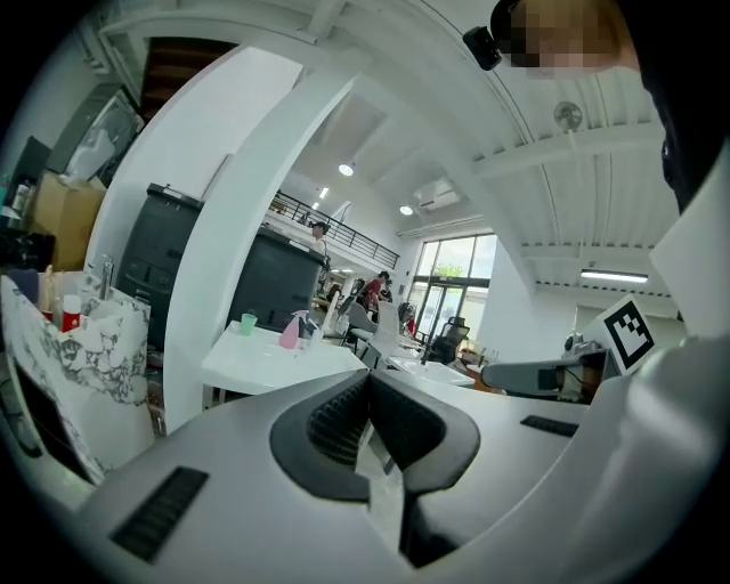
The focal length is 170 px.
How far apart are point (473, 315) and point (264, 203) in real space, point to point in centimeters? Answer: 594 centimetres
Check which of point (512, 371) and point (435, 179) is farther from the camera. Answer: Point (435, 179)
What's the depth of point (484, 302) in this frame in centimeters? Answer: 480 centimetres
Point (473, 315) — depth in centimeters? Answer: 496 centimetres
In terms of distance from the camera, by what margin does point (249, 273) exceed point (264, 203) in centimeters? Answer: 20 centimetres
